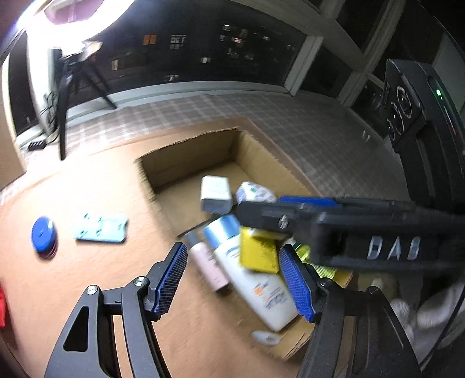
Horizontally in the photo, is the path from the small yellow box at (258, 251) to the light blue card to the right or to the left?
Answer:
left
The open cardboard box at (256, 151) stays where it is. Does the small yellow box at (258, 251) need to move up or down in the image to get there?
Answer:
up
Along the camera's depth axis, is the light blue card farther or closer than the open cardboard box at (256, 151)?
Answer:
closer
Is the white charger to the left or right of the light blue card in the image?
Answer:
right
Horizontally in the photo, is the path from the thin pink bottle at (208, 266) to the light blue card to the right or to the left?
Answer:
left
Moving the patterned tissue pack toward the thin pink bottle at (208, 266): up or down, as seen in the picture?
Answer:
down
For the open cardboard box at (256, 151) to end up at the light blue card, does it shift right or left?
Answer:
left
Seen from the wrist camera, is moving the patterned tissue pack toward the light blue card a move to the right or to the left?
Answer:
left
